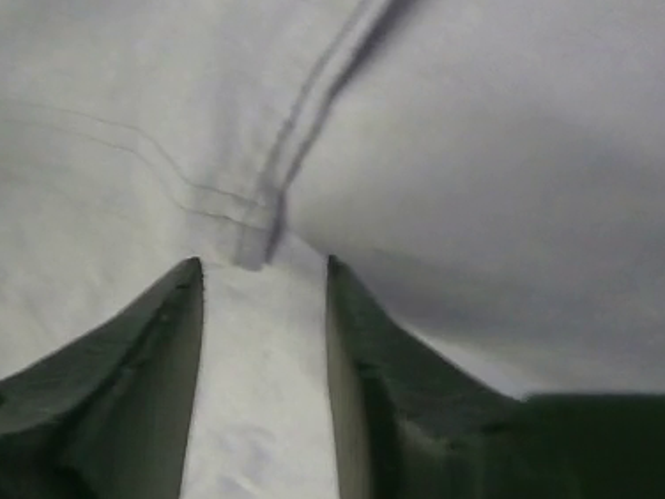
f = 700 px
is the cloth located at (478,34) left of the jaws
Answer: No
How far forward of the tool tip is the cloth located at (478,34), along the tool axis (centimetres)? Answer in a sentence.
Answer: To be level with the cloth located at (478,34), the gripper must still advance 1.6 cm.
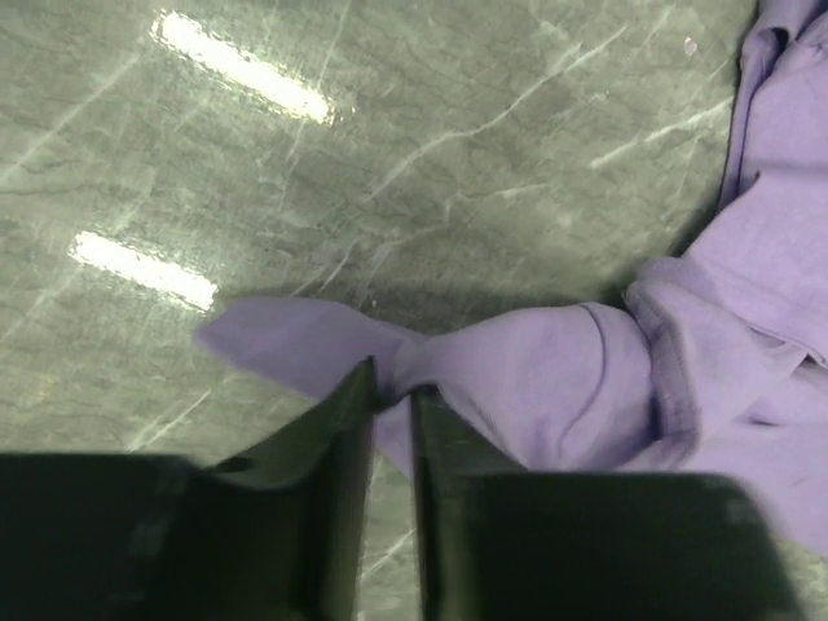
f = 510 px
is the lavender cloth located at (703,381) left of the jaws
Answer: No
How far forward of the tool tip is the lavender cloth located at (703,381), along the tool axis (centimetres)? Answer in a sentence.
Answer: To be level with the lavender cloth located at (703,381), the gripper must still advance 3.2 cm.
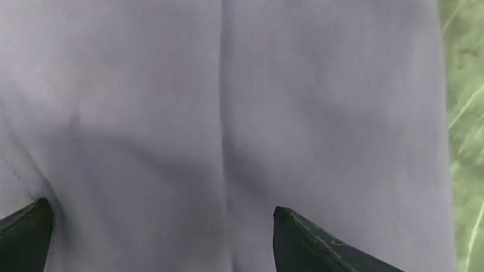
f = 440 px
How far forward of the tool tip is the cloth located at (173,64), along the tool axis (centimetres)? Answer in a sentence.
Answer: To be level with the cloth, the gripper must still advance 3.9 cm.
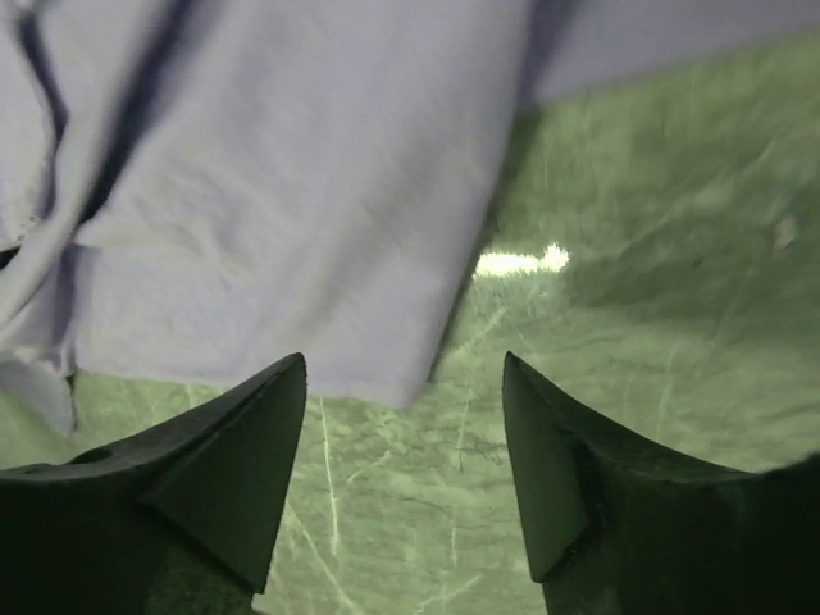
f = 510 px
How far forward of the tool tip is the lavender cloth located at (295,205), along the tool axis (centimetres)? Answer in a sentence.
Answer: To be level with the lavender cloth located at (295,205), the gripper must still advance 7.8 cm.
